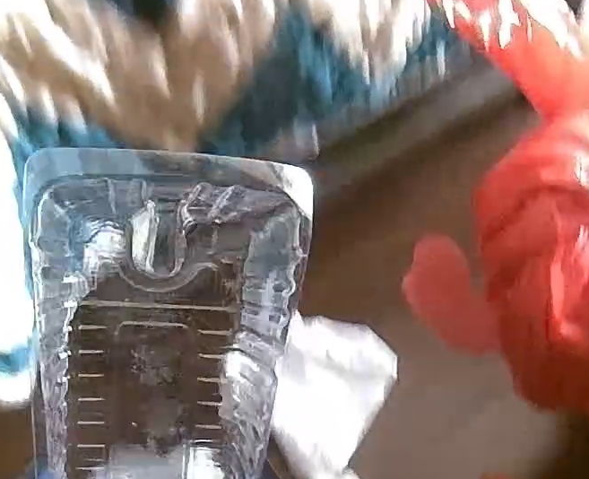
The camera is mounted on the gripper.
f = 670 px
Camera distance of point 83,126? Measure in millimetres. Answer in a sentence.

I'd estimate 312 millimetres.

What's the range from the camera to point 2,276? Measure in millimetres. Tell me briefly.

Approximately 283 millimetres.

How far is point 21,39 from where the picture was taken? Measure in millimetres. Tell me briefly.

252 millimetres, roughly.

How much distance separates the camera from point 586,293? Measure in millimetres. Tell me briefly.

Maybe 143 millimetres.

